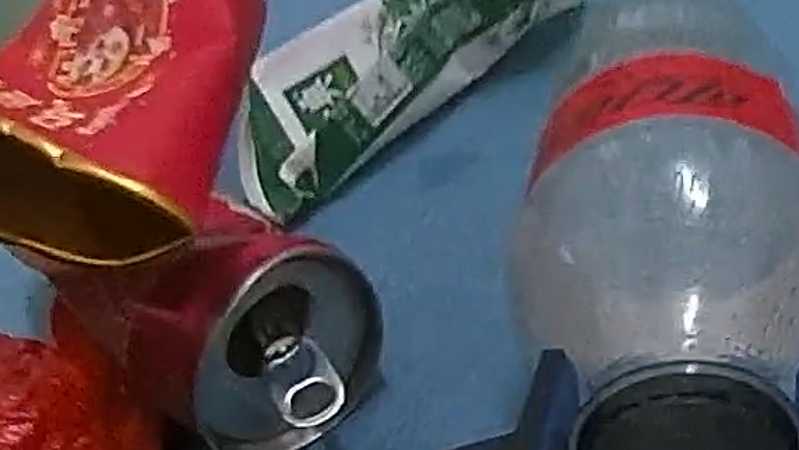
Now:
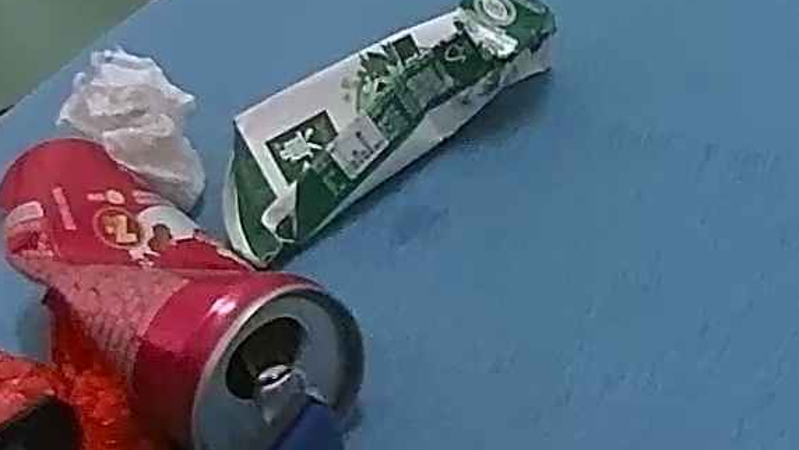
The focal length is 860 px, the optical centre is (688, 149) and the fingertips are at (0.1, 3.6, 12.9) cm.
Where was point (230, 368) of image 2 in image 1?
[232, 341]
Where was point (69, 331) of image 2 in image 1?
[63, 309]
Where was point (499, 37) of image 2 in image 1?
out of view
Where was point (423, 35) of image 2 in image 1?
out of view
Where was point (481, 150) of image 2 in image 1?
[512, 89]
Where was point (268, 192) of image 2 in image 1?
[287, 143]
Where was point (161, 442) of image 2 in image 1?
[157, 420]
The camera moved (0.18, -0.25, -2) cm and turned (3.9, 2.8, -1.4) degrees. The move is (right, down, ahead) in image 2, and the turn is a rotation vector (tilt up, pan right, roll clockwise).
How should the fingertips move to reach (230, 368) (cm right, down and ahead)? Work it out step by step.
Match in image 1: (232, 341)
Lens distortion: too large to triangulate
Depth ≈ 16.7 cm
Right of the camera ≈ -10.2 cm
Down from the camera ≈ 4.9 cm
Offset = (right, down, depth) - fingertips = (-10.2, 4.9, 16.7) - (0.1, 3.6, 12.9) = (-10.3, 1.3, 3.8) cm
Between the fingers? no
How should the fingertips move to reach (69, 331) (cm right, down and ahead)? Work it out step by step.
Match in image 1: (63, 309)
Lens distortion: too large to triangulate
Depth ≈ 17.4 cm
Right of the camera ≈ -15.8 cm
Down from the camera ≈ 4.7 cm
Offset = (right, down, depth) - fingertips = (-15.8, 4.7, 17.4) - (0.1, 3.6, 12.9) = (-15.9, 1.1, 4.5) cm
Between the fingers? no
